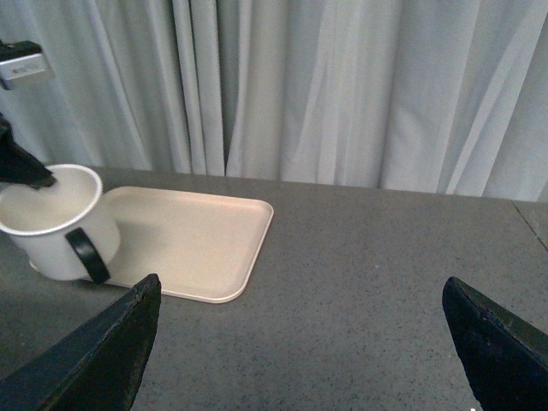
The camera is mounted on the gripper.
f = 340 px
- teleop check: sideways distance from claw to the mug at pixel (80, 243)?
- 200 millimeters to the left
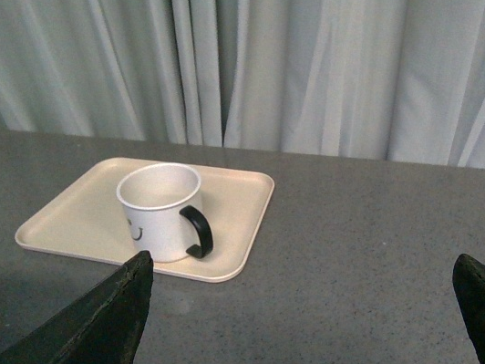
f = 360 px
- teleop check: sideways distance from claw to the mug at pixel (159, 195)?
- 155 millimeters to the left
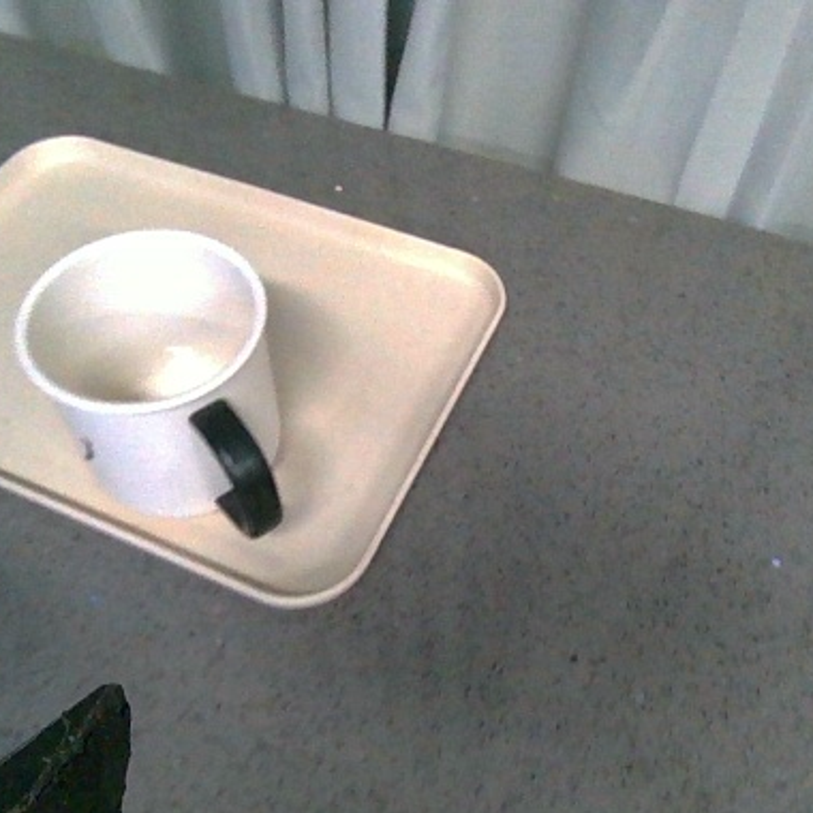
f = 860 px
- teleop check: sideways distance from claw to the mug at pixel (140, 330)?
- 129 millimeters to the left
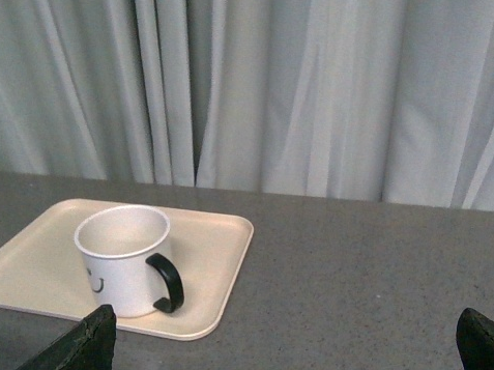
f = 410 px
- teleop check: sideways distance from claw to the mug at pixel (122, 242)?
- 155 millimeters to the left
